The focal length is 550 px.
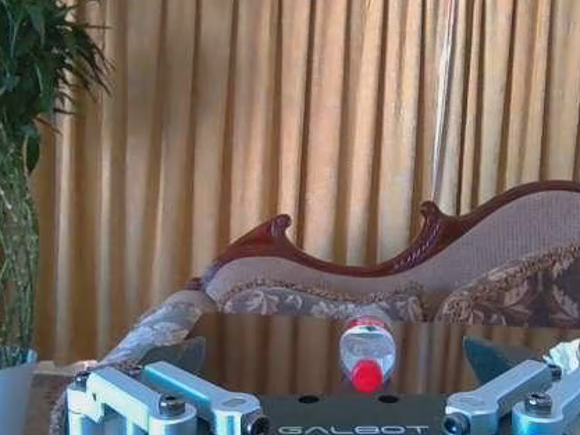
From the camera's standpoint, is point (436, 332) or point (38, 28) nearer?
point (436, 332)

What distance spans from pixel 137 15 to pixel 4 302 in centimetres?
138.5

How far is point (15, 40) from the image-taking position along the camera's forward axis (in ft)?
6.006

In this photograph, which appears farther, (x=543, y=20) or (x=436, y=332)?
(x=543, y=20)

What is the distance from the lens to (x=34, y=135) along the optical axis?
1.987 metres

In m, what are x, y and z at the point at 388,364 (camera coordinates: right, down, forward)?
(0.112, 0.167, 0.616)

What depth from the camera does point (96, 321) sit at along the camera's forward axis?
2.653 metres

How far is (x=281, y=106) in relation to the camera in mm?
2585

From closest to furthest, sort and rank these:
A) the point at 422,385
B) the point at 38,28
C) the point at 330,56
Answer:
the point at 422,385 < the point at 38,28 < the point at 330,56

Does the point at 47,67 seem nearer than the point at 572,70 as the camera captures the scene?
Yes

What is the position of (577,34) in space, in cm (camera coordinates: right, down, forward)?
(138.2, -88.2, 257.4)

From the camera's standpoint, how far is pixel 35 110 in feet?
6.358

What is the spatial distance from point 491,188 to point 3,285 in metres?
2.154

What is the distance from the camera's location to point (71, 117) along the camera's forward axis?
2.579 m

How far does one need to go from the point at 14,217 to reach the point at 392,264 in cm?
137.3

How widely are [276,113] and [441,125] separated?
2.576 ft

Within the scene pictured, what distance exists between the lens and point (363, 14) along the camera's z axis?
2557mm

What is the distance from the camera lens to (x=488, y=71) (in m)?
2.584

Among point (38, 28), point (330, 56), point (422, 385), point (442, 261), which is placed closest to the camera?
point (422, 385)

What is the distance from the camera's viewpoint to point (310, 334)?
806mm

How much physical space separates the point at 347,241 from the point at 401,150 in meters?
0.500

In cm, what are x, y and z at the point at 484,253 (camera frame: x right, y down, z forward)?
(72.8, 13.6, 202.2)

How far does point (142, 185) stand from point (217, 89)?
57.4cm
